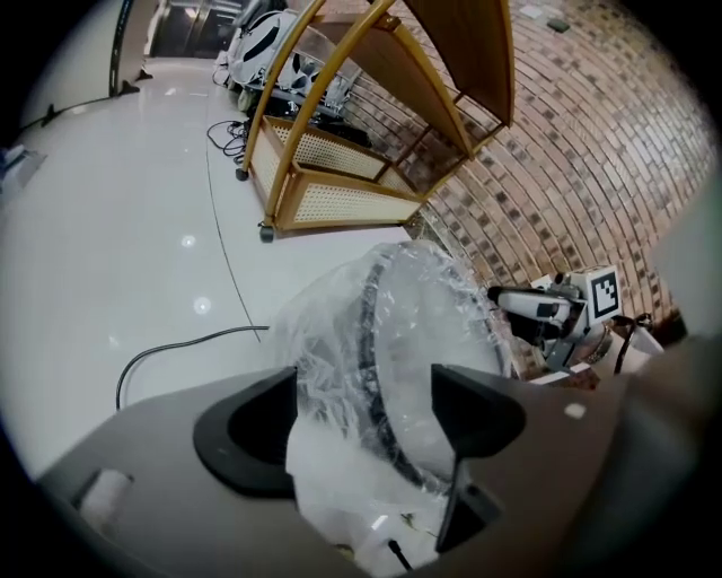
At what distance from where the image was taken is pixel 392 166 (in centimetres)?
73.0

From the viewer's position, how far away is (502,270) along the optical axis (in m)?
0.631

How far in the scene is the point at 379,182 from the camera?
2.622ft

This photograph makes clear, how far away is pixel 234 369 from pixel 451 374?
1.022 ft

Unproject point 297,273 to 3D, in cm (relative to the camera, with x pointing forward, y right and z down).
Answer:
(37.6, -15.8, -3.3)

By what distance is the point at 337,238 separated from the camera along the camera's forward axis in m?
0.513

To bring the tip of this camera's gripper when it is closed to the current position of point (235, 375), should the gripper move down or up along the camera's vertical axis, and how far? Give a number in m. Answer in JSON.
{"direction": "down", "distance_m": 0.089}

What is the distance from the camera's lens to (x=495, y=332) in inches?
8.11

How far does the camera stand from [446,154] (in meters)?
0.612

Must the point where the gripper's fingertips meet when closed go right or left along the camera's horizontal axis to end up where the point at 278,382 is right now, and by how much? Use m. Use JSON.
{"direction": "left", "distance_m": 0.044}

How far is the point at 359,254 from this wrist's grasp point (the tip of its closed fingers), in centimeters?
45.8

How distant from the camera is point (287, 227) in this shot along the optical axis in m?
0.355

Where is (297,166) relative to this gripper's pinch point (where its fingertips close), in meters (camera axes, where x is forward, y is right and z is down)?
(0.136, -0.126, -0.262)

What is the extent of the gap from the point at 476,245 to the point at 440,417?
80.1 cm

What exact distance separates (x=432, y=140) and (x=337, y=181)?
2.182 ft

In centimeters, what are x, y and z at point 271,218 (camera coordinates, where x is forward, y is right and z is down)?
(32.5, -20.3, -14.9)

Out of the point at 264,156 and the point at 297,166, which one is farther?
the point at 264,156

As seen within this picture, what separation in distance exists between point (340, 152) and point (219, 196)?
1.453ft

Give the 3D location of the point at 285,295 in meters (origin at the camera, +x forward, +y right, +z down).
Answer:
(0.337, -0.166, 0.015)

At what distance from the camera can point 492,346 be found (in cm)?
20.2

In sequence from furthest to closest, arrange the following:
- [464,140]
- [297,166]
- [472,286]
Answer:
[464,140], [297,166], [472,286]

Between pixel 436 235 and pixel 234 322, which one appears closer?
pixel 234 322

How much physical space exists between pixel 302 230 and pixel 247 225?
0.474 ft

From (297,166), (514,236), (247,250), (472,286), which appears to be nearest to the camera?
(472,286)

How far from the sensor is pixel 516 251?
57.2 cm

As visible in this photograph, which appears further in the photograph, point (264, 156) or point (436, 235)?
point (436, 235)

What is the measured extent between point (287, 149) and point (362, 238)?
1.291ft
